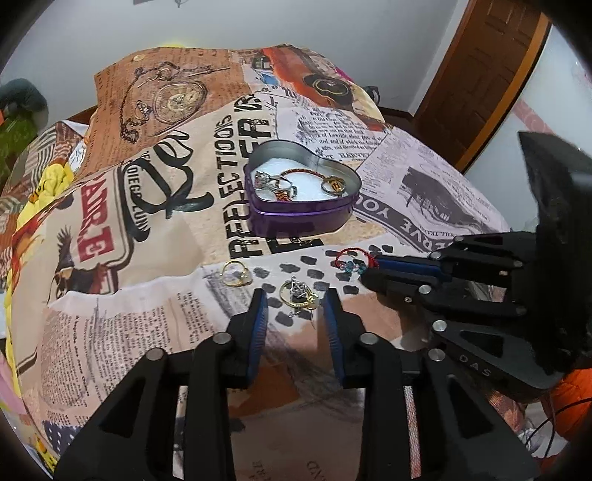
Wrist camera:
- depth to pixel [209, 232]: 0.171 m
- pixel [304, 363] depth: 0.113 m
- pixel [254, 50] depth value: 0.580 m
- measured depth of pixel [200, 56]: 0.474 m
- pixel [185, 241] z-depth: 0.166 m
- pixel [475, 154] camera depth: 0.858 m
